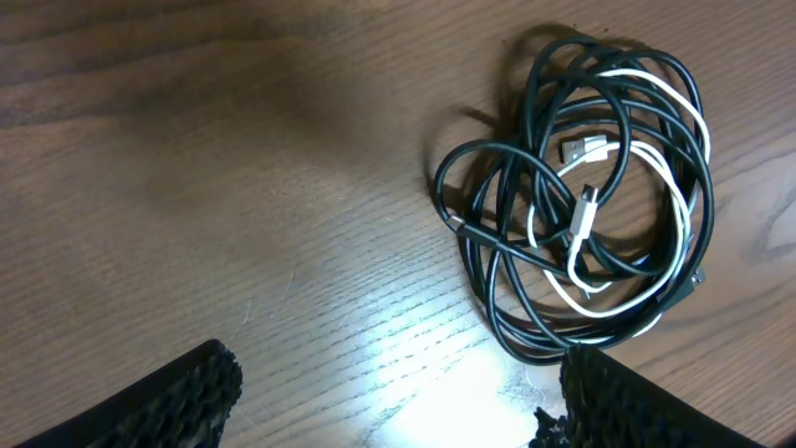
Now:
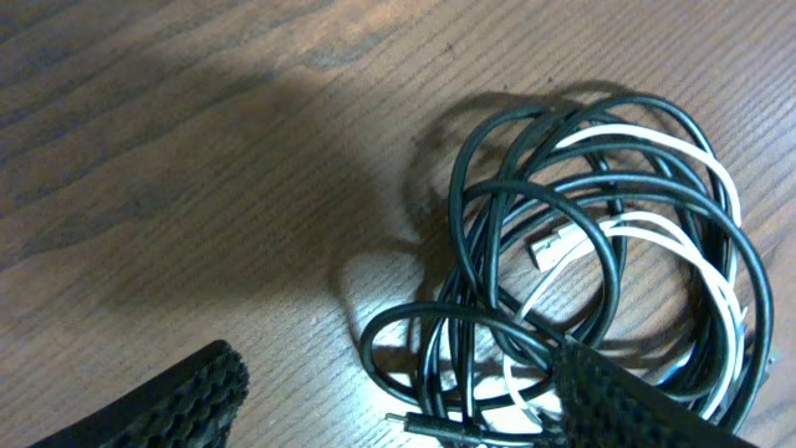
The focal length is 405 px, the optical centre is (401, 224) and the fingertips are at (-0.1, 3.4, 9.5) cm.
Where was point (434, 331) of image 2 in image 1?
[484, 181]
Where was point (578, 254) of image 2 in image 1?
[592, 158]
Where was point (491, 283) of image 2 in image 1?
[541, 147]
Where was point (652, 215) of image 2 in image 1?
[649, 145]
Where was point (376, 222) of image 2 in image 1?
[463, 92]
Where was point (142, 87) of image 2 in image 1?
out of view
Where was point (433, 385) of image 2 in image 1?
[477, 218]
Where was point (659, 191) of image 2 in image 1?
[657, 129]
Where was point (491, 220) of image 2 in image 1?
[553, 104]
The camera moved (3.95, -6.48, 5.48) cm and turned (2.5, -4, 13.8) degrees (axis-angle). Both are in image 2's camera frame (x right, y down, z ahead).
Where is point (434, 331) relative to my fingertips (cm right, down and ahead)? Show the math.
Match in image 1: (484, 181)
Lens distortion: small
Corrected for the turn = (484, 181) rotated by (-2.5, 4, -13.8) degrees = (502, 176)
Parallax in y = 176 - 331 = -155 px
Pixels from centre = 176 - 224 = -48 px
Depth = (focal length * move down - pixels from centre * move ahead) / parallax = (405 * (-6.48) - (-48) * 5.48) / (-155) = (-2624.4 - (-263.04)) / (-155) = -2361.36 / (-155) = 15.2 cm
Right of the camera = (x - centre x) * depth / focal length = (434 - 401) * 15.2 / 405 = 1.2 cm
Down from the camera = (y - centre y) * depth / focal length = (331 - 224) * 15.2 / 405 = 4.0 cm
Offset = (right, down, depth) - fingertips = (1.2, 4.0, 15.2) - (-0.1, 3.4, 9.5) = (1.3, 0.6, 5.7) cm
Between the fingers? no
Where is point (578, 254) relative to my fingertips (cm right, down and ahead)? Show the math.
Match in image 1: (592, 158)
Lens distortion: small
Corrected for the turn = (592, 158) rotated by (-2.5, 4, -13.8) degrees = (606, 126)
Parallax in y = 126 - 254 = -128 px
Pixels from centre = 126 - 224 = -98 px
Depth = (focal length * move down - pixels from centre * move ahead) / parallax = (405 * (-6.48) - (-98) * 5.48) / (-128) = (-2624.4 - (-537.04)) / (-128) = -2087.36 / (-128) = 16.3 cm
Right of the camera = (x - centre x) * depth / focal length = (578 - 401) * 16.3 / 405 = 7.1 cm
Down from the camera = (y - centre y) * depth / focal length = (254 - 224) * 16.3 / 405 = 1.2 cm
Offset = (right, down, depth) - fingertips = (7.1, 1.2, 16.3) - (-0.1, 3.4, 9.5) = (7.2, -2.2, 6.8) cm
Between the fingers? no
